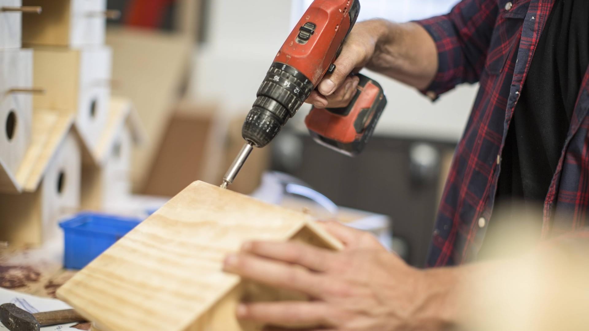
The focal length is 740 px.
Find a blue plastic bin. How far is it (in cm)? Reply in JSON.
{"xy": [92, 236], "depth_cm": 109.3}
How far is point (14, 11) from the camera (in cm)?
106.2
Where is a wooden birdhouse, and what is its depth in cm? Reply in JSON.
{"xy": [112, 159], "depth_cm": 147.9}
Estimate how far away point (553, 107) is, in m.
0.982
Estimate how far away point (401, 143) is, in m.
2.156
